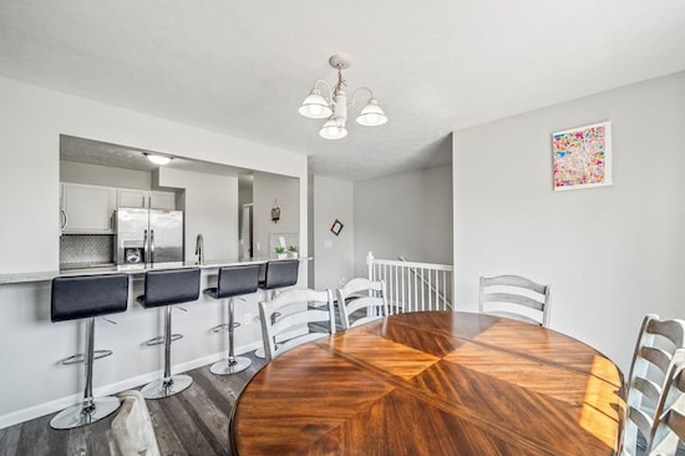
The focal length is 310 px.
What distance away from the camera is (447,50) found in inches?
73.9

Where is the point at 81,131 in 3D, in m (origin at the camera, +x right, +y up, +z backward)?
(-2.08, 0.77, -2.60)

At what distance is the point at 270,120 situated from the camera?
2998 millimetres

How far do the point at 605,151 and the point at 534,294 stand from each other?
125 cm

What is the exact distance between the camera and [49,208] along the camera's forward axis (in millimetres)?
2439

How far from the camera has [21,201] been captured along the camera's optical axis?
235cm

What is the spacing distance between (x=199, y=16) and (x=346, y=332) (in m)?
1.84

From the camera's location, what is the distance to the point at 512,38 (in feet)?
5.76

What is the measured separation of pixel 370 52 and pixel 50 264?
282 cm

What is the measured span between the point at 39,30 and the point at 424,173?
4.55m

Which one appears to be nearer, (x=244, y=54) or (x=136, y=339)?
(x=244, y=54)

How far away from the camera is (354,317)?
487 centimetres

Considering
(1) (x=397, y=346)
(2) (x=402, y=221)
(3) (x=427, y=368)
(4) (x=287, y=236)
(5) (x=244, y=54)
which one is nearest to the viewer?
(3) (x=427, y=368)

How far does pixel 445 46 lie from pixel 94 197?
4.91 meters

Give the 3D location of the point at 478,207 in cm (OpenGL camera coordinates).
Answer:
(141, 21, -307)

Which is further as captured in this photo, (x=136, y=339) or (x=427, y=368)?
(x=136, y=339)

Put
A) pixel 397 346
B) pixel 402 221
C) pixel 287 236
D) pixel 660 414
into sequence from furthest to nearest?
pixel 402 221 > pixel 287 236 > pixel 397 346 > pixel 660 414

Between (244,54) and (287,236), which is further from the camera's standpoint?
(287,236)

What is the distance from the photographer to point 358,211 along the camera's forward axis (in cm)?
627

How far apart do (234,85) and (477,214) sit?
2483mm

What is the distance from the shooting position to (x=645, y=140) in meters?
2.16

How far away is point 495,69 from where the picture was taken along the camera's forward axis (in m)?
2.08

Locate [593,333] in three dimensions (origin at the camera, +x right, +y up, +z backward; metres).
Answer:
(2.04, -0.85, -2.34)
